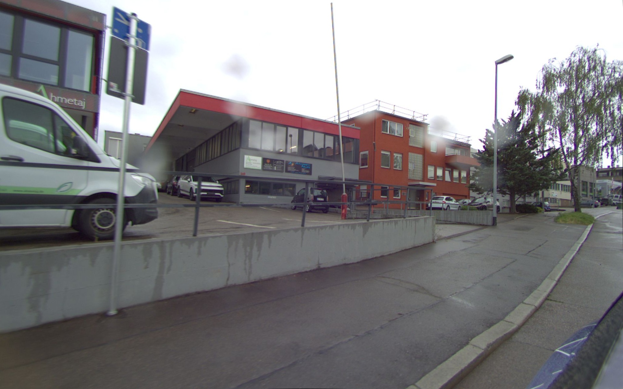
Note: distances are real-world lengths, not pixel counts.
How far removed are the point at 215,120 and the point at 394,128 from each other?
1837 centimetres

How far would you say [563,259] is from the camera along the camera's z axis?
7670mm

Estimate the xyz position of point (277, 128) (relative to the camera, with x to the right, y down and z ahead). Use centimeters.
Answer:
(-237, -485, 2586)

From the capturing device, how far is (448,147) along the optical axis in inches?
1863

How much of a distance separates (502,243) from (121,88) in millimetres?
10647

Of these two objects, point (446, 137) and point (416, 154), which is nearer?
point (416, 154)

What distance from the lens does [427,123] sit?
3560 cm

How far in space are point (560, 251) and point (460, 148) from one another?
3913 cm

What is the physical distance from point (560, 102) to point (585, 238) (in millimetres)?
20327

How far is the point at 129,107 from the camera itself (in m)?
3.56

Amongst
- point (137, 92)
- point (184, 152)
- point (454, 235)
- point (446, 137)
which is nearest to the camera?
point (137, 92)

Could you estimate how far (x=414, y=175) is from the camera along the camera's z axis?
3450 centimetres

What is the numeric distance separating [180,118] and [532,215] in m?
27.1

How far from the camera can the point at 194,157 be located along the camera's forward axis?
108ft

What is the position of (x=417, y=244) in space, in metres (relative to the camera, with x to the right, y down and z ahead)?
(2.98, 1.39, 8.68)

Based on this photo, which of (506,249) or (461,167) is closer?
(506,249)

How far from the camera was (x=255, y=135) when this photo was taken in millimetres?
26552

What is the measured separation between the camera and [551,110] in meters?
28.1

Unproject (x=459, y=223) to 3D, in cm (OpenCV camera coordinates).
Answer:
(805, 166, 1704)

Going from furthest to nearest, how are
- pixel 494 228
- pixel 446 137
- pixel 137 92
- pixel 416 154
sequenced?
pixel 446 137
pixel 416 154
pixel 494 228
pixel 137 92

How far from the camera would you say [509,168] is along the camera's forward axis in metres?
28.3

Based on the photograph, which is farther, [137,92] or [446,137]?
[446,137]

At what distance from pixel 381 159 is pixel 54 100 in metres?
29.2
